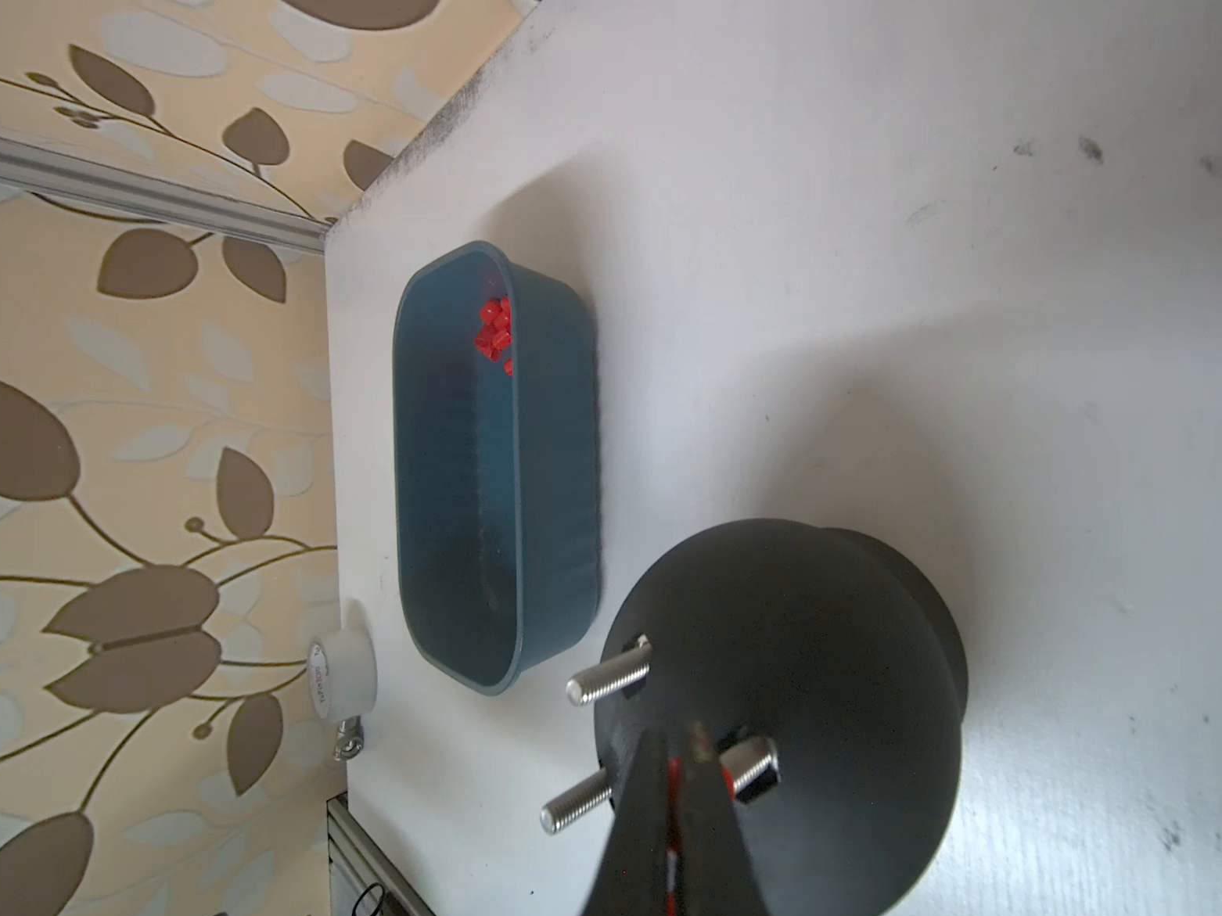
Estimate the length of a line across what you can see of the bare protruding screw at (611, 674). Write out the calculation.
Physical size ≈ 2.6 cm
Edge pixels: (570, 699), (652, 651)
Size in the image = sqrt((652 - 570)^2 + (699 - 651)^2) = 95 px
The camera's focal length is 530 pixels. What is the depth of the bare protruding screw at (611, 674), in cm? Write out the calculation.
Depth = focal length * physical size / size in the image = 530 * 2.6 / 95 = 14.5 cm
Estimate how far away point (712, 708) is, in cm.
14.0
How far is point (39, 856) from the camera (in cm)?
55.1
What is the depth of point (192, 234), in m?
0.657
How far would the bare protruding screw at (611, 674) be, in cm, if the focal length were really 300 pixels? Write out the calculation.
Depth = focal length * physical size / size in the image = 300 * 2.6 / 95 = 8.2 cm
